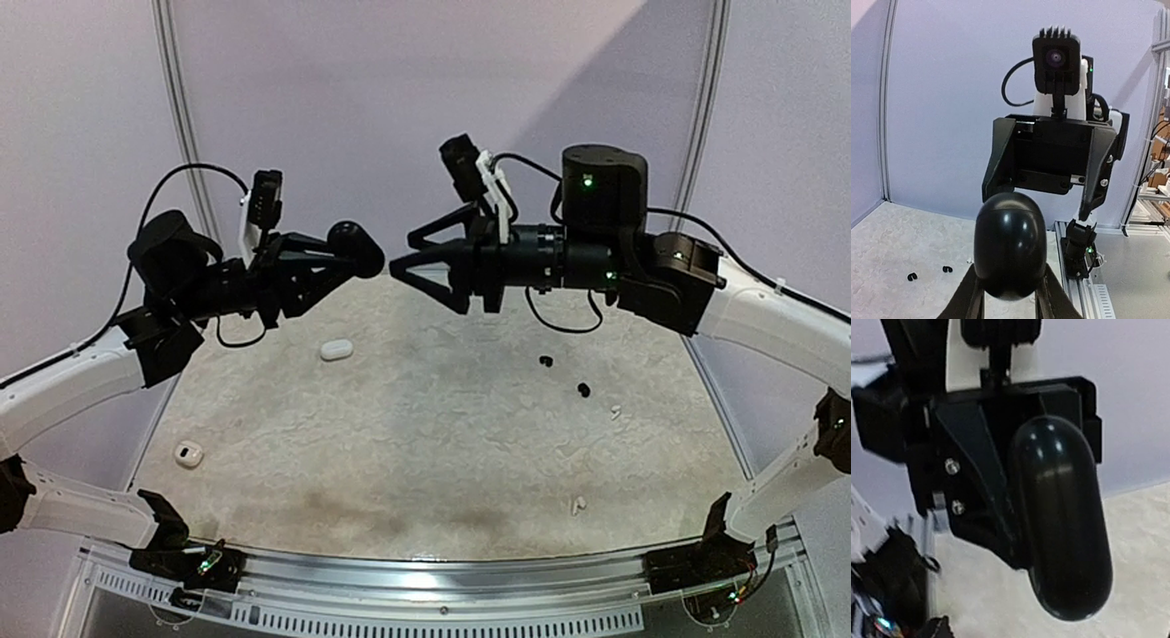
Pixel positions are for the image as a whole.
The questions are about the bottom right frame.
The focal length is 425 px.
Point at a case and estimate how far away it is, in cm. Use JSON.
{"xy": [1061, 515], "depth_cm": 12.0}
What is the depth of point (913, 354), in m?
0.269
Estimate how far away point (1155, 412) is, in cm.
76.5
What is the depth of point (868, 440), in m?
0.328
